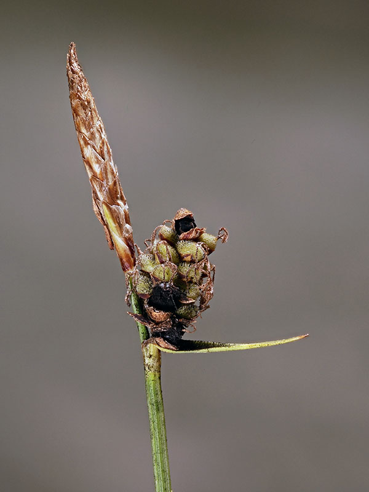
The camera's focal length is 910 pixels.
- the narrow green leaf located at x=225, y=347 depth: 3.4 in
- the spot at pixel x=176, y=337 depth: 3.6 in
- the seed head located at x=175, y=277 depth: 3.6 in
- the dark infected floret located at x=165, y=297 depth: 3.6 in
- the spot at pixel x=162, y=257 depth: 3.5 in
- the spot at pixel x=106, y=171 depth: 3.7 in
